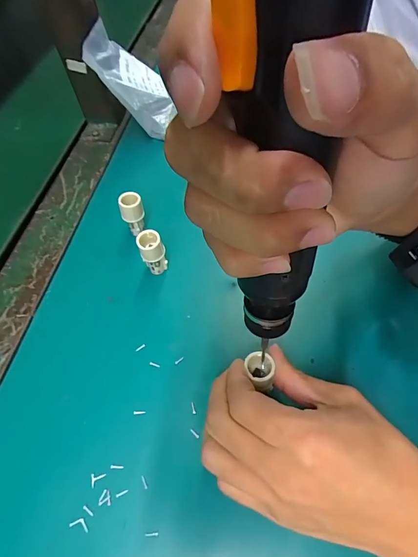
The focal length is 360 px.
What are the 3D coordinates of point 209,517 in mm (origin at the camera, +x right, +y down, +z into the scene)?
(0, 140, 210)

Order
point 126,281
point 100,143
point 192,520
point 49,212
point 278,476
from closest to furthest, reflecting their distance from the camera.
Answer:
point 278,476
point 192,520
point 126,281
point 49,212
point 100,143

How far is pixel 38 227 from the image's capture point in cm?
34.8

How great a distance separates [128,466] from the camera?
22.7cm

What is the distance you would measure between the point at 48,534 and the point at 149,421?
8.2 centimetres

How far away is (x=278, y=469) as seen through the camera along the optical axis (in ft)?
0.560

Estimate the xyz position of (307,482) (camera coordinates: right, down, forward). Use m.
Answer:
(0.045, 0.094, 0.165)

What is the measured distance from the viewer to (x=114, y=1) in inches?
28.79

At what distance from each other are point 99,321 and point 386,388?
218 millimetres

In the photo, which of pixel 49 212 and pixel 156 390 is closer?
pixel 156 390

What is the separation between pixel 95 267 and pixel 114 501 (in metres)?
0.182

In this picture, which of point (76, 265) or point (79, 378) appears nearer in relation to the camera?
point (79, 378)

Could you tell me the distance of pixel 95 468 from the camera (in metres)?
0.228

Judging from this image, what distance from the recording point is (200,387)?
253 millimetres

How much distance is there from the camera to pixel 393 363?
250 millimetres

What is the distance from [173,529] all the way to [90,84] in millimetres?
423

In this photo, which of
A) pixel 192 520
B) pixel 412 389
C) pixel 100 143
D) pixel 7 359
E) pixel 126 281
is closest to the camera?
pixel 192 520

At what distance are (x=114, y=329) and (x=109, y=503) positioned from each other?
11.7 centimetres

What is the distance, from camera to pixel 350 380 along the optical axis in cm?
25.4

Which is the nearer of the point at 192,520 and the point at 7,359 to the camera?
the point at 192,520

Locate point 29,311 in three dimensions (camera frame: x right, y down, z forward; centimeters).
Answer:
(-14.7, 2.7, 29.4)

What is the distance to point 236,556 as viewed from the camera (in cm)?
19.9

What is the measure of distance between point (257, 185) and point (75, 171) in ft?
1.145
